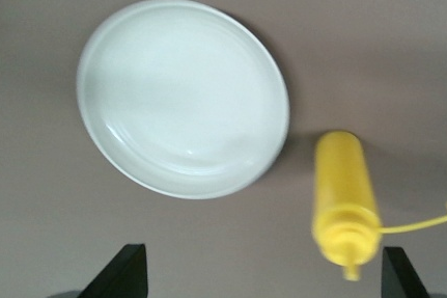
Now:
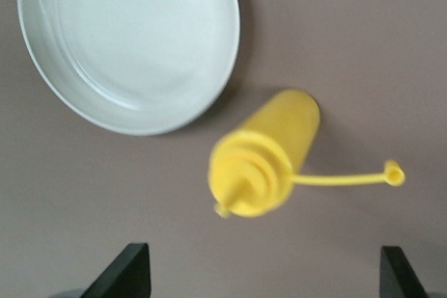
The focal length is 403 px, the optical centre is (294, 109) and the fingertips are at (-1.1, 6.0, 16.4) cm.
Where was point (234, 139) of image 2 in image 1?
[329, 212]
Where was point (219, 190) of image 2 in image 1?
[336, 255]
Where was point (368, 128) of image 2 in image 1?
[402, 147]
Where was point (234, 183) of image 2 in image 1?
[344, 247]
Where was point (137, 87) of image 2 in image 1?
[202, 156]
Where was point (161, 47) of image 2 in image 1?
[216, 120]
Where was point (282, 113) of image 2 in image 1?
[345, 168]
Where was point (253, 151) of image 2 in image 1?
[351, 219]
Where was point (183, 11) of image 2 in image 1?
[230, 88]
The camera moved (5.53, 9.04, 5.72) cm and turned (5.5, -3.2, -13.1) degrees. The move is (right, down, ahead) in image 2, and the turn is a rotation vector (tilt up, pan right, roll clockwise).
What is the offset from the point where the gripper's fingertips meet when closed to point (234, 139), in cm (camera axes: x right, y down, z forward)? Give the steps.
Same point in image 1: (329, 212)
Lens distortion: small
Corrected for the turn = (329, 212) rotated by (-5.5, 3.2, 13.1) degrees = (323, 263)
Disparity in y = 263 − 139 = 124 px
Pixels from centre = 263 − 109 = 154 px
Depth = (focal length × move down − pixels from centre × move ahead) ÷ disparity = (403 × 9.04 − 154 × 5.72) ÷ 124 = (3643.12 − 880.88) ÷ 124 = 2762.24 ÷ 124 = 22.3 cm
Right of the camera = (x − centre x) × depth ÷ focal length = (234 − 294) × 22.3 ÷ 403 = -3.3 cm
Down from the camera = (y − centre y) × depth ÷ focal length = (139 − 109) × 22.3 ÷ 403 = 1.7 cm
From the fingertips = (right, down, depth) − fingertips = (-3.3, 1.7, 22.3) − (-1.1, 6.0, 16.4) = (-2.2, -4.3, 5.9) cm
Between the fingers? no
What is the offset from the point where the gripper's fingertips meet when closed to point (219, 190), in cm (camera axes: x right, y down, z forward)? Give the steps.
Same point in image 1: (336, 255)
Lens distortion: small
Corrected for the turn = (336, 255) rotated by (-5.5, 3.2, 13.1) degrees = (320, 310)
Disparity in y = 310 − 190 = 120 px
Pixels from centre = 310 − 109 = 201 px
Depth = (focal length × move down − pixels from centre × move ahead) ÷ disparity = (403 × 9.04 − 201 × 5.72) ÷ 120 = (3643.12 − 1149.72) ÷ 120 = 2493.4 ÷ 120 = 20.8 cm
Right of the camera = (x − centre x) × depth ÷ focal length = (219 − 294) × 20.8 ÷ 403 = -3.9 cm
Down from the camera = (y − centre y) × depth ÷ focal length = (190 − 109) × 20.8 ÷ 403 = 4.2 cm
From the fingertips = (right, down, depth) − fingertips = (-3.9, 4.2, 20.8) − (-1.1, 6.0, 16.4) = (-2.8, -1.8, 4.4) cm
Between the fingers? no
